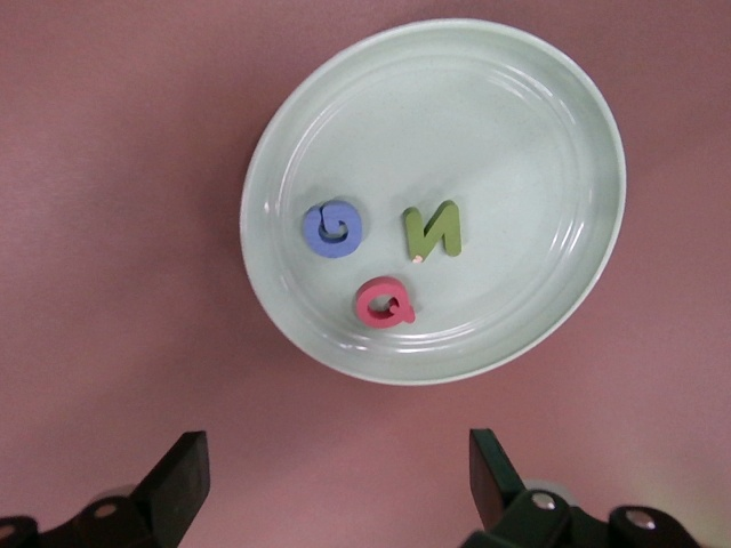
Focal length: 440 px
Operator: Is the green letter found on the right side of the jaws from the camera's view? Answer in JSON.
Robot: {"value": true}
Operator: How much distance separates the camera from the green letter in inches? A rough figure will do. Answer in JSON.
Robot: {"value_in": 9}
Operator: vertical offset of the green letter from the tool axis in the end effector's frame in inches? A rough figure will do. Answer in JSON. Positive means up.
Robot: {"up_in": 3}
